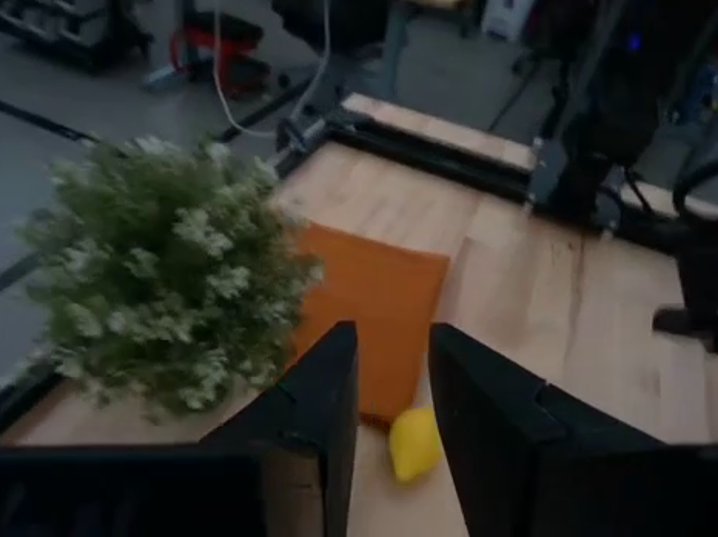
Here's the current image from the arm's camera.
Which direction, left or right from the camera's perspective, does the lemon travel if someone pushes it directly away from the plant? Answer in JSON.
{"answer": "right"}
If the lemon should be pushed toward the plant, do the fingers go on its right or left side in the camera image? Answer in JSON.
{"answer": "right"}
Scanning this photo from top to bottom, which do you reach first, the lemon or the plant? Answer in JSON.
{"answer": "the plant"}
